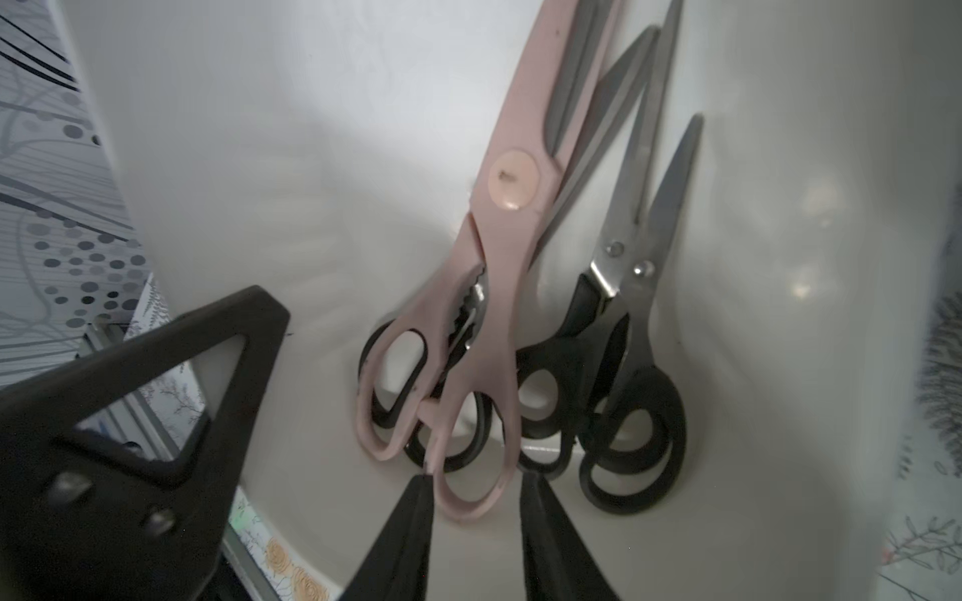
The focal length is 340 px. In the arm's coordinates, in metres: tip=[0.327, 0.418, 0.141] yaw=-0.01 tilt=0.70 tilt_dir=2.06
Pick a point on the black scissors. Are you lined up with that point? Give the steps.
Black scissors: pixel (596, 355)
Spot straight below the gripper: (508, 461)
Gap right in the image ≈ 0.031 m
Gap up in the image ≈ 0.035 m
Image right, in the arm's axes = (cos(yaw), sin(yaw)) = (cos(-0.01), sin(-0.01)) = (1.000, -0.010)
Image up, in the arm's axes = (-sin(yaw), cos(yaw)) = (0.010, 1.000)
Move = gap right × image right + gap up × image up = 0.031 × (1.000, -0.010) + 0.035 × (0.010, 1.000) = (0.031, 0.035) m
Goal = tip + move = (0.327, 0.418) + (0.031, 0.035) = (0.358, 0.453) m
Distance to move = √(0.031² + 0.035²) = 0.047 m
Lined up (within 0.02 m)? 0.047 ≥ 0.02, so no
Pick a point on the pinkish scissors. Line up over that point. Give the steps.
Pinkish scissors: pixel (559, 65)
Spot straight below the gripper: (508, 461)
Gap right in the image ≈ 0.025 m
Gap up in the image ≈ 0.114 m
Image right, in the arm's axes = (cos(yaw), sin(yaw)) = (cos(-0.01), sin(-0.01)) = (1.000, -0.010)
Image up, in the arm's axes = (-sin(yaw), cos(yaw)) = (0.010, 1.000)
Move = gap right × image right + gap up × image up = 0.025 × (1.000, -0.010) + 0.114 × (0.010, 1.000) = (0.026, 0.114) m
Goal = tip + move = (0.327, 0.418) + (0.026, 0.114) = (0.353, 0.532) m
Distance to move = √(0.026² + 0.114²) = 0.117 m
Lined up before moving (within 0.02 m)? 0.117 ≥ 0.02, so no
